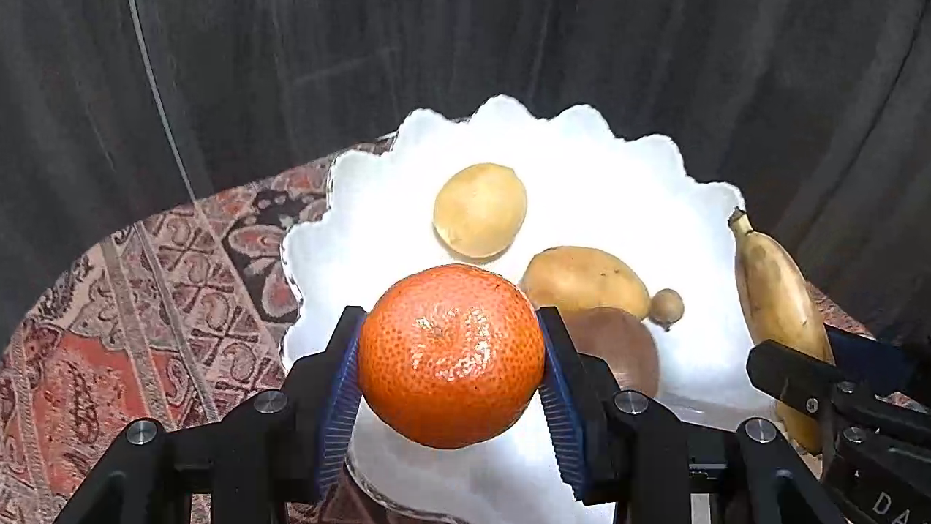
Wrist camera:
<question>Judging by the image, which way, down or up, should the patterned cloth seen at 168,321 go to reach the white scalloped bowl seen at 627,199?
A. up
B. down</question>
<answer>A. up</answer>
<question>If the orange seen at 453,345 is the reference, is the white scalloped bowl seen at 627,199 closer to the camera or farther away?
A. farther
B. closer</question>
<answer>A. farther</answer>
<question>Relative position in the image: is the orange seen at 453,345 right or left of the white scalloped bowl seen at 627,199?
A. left
B. right</question>
<answer>A. left</answer>
<question>Move the patterned cloth seen at 168,321, not the camera: which way, horizontally, gets it centred in the image?
A. right
B. left</question>
<answer>A. right</answer>
<question>Based on the photo, is the orange seen at 453,345 too wide to grip with fingers that open to 0.07 metres?
A. No
B. Yes</question>
<answer>A. No</answer>
<question>If someone dragged the patterned cloth seen at 168,321 to the orange seen at 453,345, would that drag bring the object closer to the camera or farther from it?
A. farther
B. closer</question>
<answer>B. closer</answer>
<question>The white scalloped bowl seen at 627,199 remains still. In the picture, must the orange seen at 453,345 travel down or up to get to it?
A. up
B. down</question>
<answer>A. up</answer>
